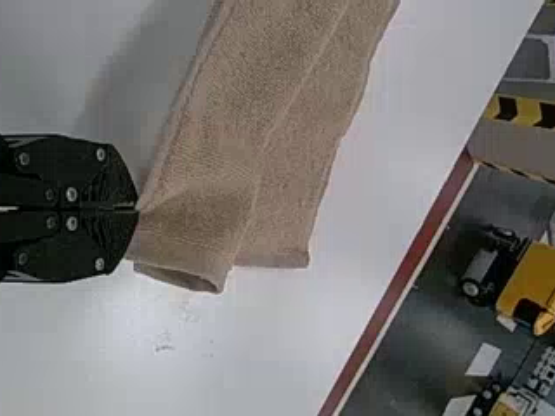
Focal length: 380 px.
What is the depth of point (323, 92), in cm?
32.4
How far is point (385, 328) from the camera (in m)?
2.860
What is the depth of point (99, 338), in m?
0.262
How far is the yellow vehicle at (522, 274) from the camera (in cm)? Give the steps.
Real size ≈ 71.2 cm
Edge pixels: (503, 314), (538, 243)
Size in pixels = √((538 - 503)² + (314 - 243)²) = 79 px
Distance from the camera = focal length · real size / size in pixels = 380 · 71.2 / 79 = 342.5 cm
